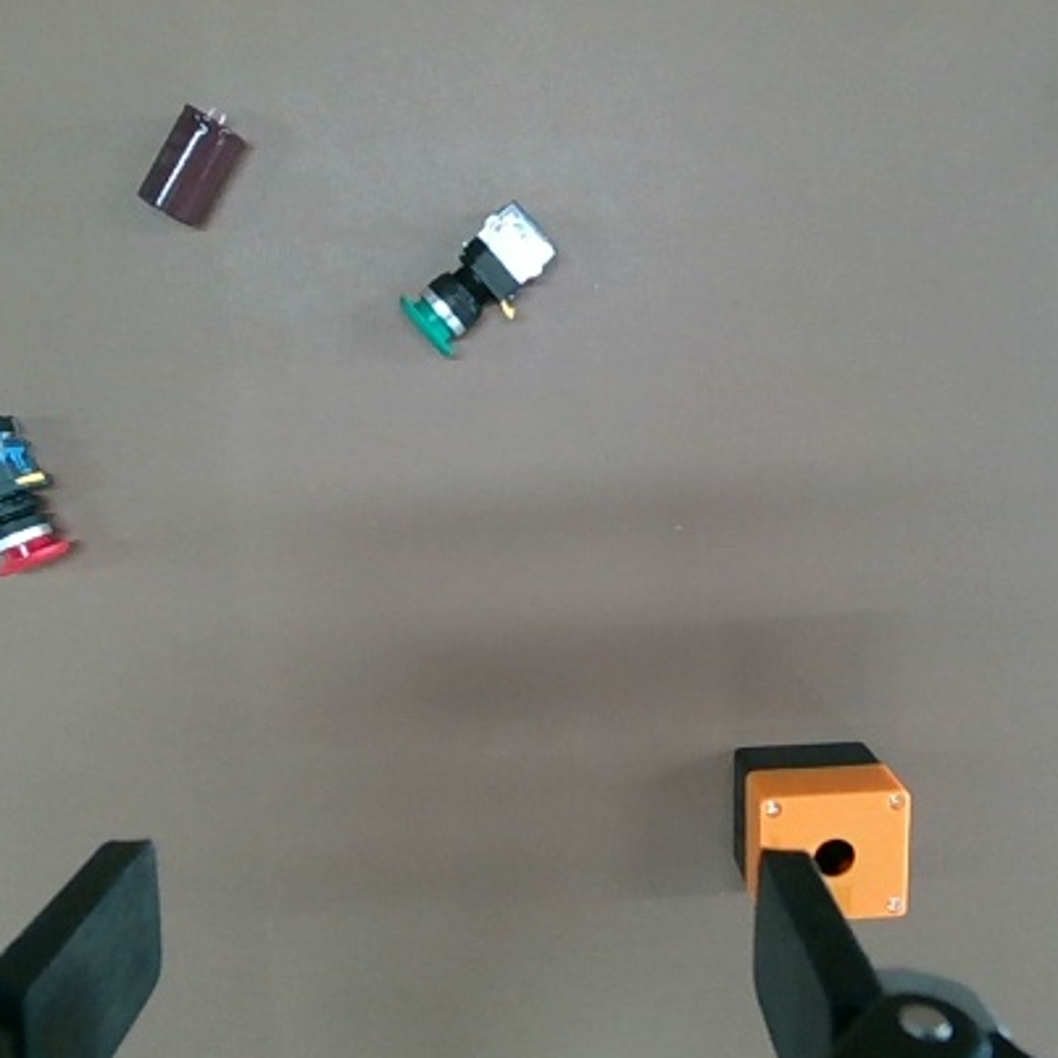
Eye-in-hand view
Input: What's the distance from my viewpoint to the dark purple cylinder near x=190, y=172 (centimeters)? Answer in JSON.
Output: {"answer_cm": 49.3}
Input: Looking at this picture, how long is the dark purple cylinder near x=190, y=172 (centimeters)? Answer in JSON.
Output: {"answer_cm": 5.5}
